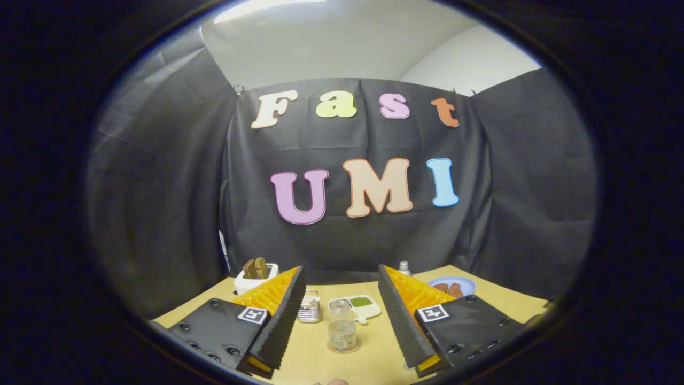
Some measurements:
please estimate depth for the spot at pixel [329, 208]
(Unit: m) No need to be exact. Around 0.81 metres.
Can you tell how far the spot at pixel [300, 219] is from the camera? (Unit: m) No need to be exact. Around 0.79 metres.
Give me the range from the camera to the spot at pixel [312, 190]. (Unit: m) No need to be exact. Around 0.80 metres.
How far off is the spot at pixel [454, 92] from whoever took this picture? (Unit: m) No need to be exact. Around 1.02 metres.
